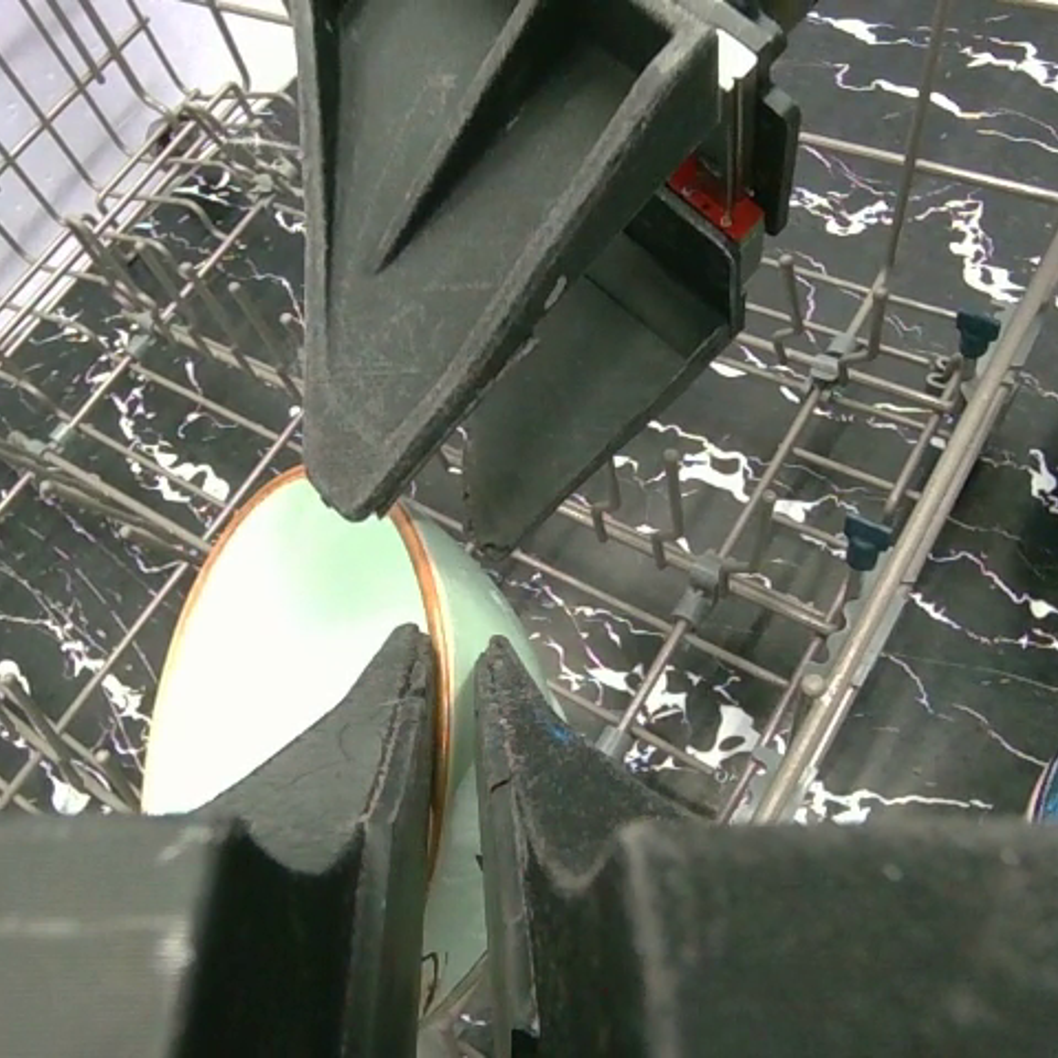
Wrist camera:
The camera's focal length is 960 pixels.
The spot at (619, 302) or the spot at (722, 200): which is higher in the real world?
The spot at (722, 200)
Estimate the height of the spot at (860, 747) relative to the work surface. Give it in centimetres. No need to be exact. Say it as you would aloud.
Zero centimetres
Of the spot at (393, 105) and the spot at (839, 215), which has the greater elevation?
The spot at (393, 105)
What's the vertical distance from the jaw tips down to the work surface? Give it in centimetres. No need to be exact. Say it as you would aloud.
Twenty-three centimetres
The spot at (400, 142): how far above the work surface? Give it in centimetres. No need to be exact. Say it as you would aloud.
Twenty-seven centimetres
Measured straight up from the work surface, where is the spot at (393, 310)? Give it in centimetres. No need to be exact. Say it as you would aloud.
Twenty-six centimetres
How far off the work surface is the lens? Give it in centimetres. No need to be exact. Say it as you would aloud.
Thirty-six centimetres
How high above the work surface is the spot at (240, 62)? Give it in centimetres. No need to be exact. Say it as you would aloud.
Three centimetres
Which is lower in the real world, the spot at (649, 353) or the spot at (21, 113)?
The spot at (21, 113)
